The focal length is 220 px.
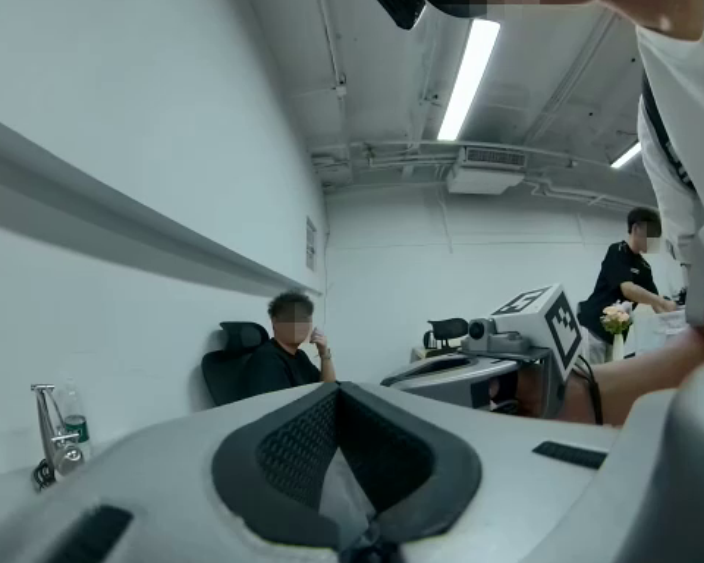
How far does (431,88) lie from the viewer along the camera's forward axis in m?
1.799

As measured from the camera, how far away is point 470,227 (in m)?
3.051

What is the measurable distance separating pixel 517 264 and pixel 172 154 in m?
3.896

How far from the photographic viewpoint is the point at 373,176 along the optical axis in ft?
10.344

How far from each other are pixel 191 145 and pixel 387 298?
8.795ft

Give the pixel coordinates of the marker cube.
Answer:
(543,326)

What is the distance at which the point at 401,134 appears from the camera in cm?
239.2

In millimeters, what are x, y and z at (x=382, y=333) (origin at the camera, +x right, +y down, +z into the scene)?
(400, 690, 2897)

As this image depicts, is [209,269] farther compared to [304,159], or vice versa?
[304,159]

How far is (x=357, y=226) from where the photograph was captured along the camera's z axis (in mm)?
3148

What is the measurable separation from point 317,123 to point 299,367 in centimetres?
231.2

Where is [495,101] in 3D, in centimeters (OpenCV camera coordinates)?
(161.5, -194.8, 178.8)

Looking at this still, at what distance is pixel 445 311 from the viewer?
289.7 cm

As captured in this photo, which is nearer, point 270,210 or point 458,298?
point 270,210

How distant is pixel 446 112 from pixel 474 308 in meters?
2.420

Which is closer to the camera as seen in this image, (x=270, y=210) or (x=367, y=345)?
(x=270, y=210)

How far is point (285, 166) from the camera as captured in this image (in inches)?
63.53

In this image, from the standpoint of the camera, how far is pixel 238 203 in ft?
3.233
